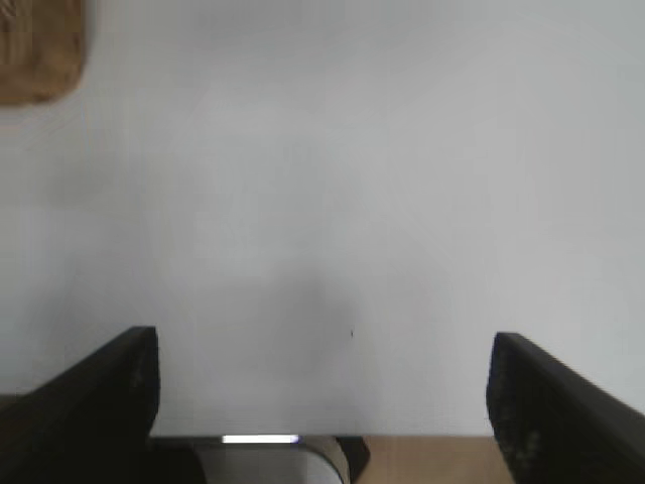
Could you tell me how far apart pixel (263, 217) and pixel (137, 419) really are?
(A) 9.3 centimeters
(B) 19.2 centimeters
=> B
Distance from camera: which is greater, pixel (137, 419) or pixel (165, 55)?
(A) pixel (137, 419)
(B) pixel (165, 55)
=> B
How much distance separates the camera from pixel (442, 243)?
(A) 53.2 centimeters
(B) 97.2 centimeters
(C) 177.8 centimeters
(D) 29.1 centimeters
=> D
Give me the range from the camera to pixel (263, 217).
(A) 29.5 centimeters
(B) 14.1 centimeters
=> A
Please determine how far apart pixel (338, 313) and pixel (165, 55) are.
(A) 18.3 centimeters
(B) 35.5 centimeters
=> A
Less than 14 centimeters between the lens and pixel (262, 397)?
(A) Yes
(B) No
=> B
